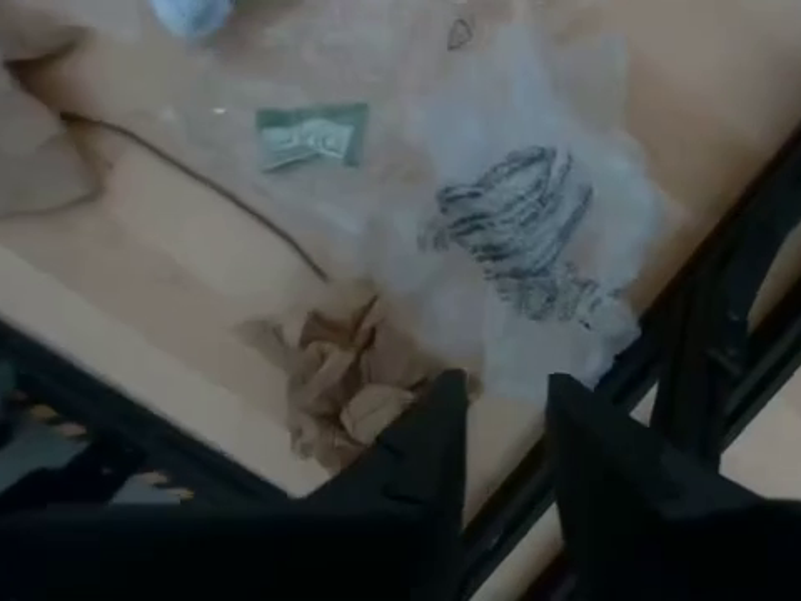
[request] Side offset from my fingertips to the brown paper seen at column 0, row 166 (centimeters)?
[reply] Just about 20.6 centimeters left.
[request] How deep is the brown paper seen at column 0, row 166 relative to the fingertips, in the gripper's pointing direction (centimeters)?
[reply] Still 14.2 centimeters.
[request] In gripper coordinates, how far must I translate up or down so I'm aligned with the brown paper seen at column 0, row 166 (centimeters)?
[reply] It's 2.9 centimeters up in the gripper's frame.
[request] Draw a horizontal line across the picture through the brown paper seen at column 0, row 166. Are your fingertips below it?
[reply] Yes.
